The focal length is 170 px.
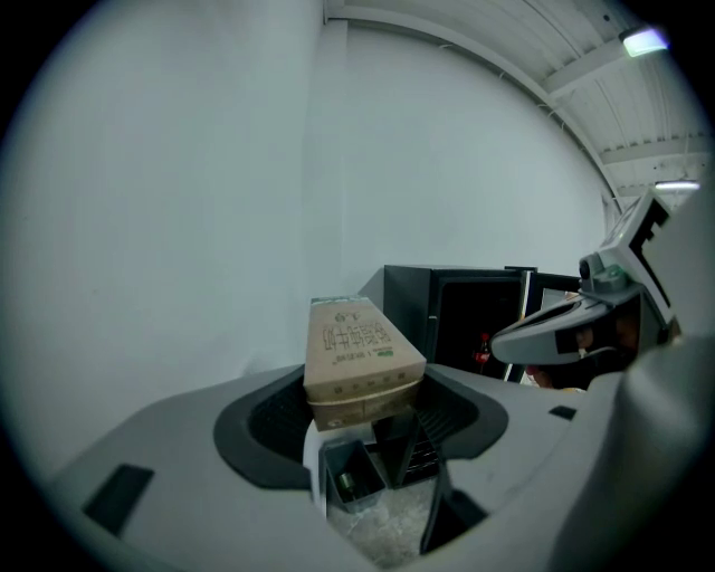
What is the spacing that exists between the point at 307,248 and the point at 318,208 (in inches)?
5.89

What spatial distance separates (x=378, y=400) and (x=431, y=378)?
0.109 ft

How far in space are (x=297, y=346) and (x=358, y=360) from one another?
534 mm

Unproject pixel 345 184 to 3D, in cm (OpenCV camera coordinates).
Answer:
(-5.3, -39.0, 60.8)

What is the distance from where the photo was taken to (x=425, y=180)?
2.141ft

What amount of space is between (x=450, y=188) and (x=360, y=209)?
45.5cm

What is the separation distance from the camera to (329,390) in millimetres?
78

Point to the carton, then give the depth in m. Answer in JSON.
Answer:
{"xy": [360, 360], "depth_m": 0.092}

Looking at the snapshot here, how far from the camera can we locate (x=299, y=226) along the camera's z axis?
0.55 m

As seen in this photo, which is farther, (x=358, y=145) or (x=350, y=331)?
(x=358, y=145)

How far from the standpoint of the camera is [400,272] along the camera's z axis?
1.697 feet

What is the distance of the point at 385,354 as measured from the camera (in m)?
0.10

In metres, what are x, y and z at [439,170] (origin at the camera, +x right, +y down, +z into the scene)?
(0.373, -0.527, 0.654)

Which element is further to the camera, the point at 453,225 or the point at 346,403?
the point at 453,225

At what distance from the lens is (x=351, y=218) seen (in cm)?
63.5

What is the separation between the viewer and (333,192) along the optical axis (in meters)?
0.56

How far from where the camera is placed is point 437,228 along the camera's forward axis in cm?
69.5

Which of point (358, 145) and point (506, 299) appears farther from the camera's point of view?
point (358, 145)
